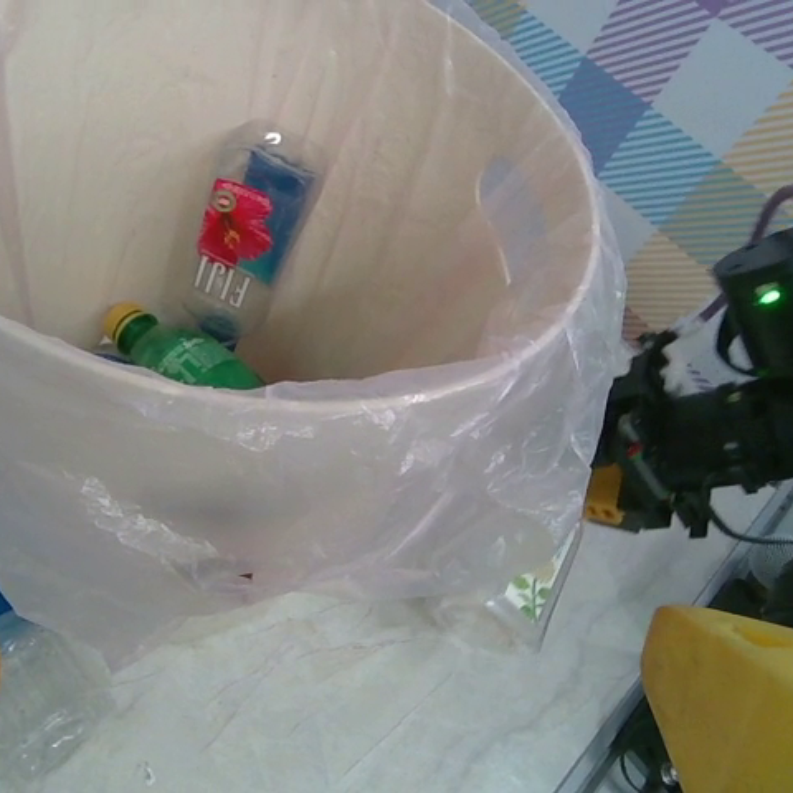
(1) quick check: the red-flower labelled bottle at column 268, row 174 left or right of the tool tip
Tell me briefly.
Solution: Easy: left.
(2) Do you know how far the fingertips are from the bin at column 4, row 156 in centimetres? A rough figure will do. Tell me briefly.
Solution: Around 30 cm, I'd say.
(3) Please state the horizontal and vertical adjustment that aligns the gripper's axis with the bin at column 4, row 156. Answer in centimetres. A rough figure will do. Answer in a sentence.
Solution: The in-plane displacement from the gripper axis to the bin at column 4, row 156 amounts to 15 cm left and 4 cm up.
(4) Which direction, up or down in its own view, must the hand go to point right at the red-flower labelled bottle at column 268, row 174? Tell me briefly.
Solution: Direction: up.
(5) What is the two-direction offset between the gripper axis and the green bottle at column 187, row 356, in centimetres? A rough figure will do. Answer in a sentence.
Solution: The gripper should go 7 cm left and 7 cm down.
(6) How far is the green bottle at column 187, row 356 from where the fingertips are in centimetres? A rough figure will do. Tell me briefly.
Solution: Close to 30 cm.
